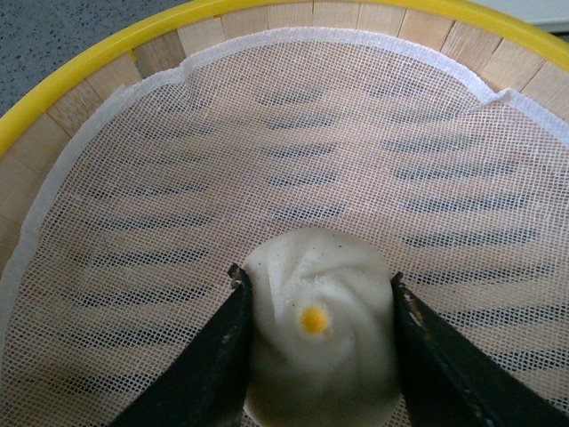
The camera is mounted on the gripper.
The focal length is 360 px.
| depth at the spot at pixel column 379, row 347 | 80 millimeters |
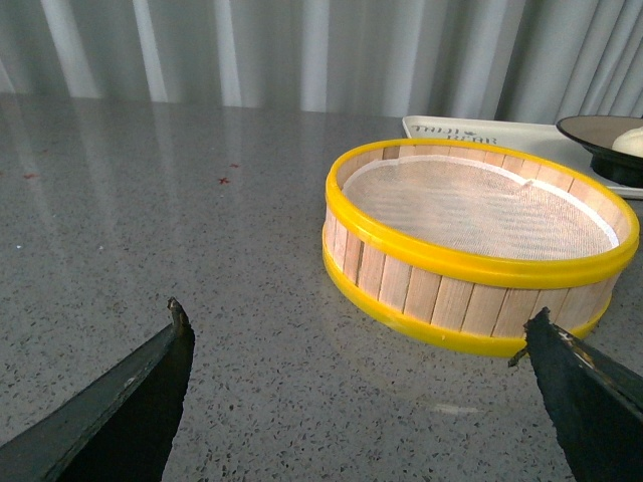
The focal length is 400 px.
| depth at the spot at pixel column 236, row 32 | 658 millimeters |
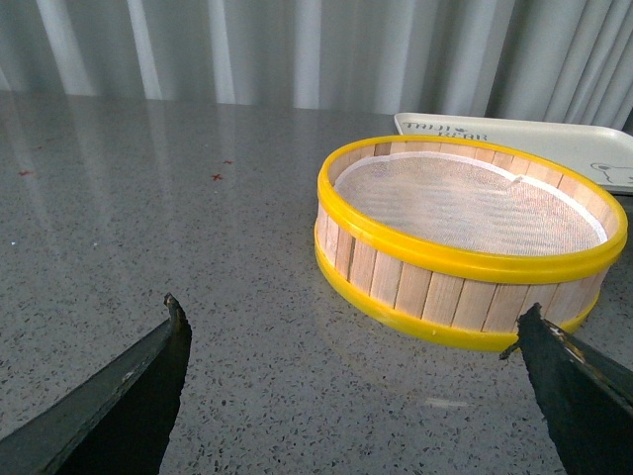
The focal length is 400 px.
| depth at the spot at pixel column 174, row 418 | 91 millimeters |
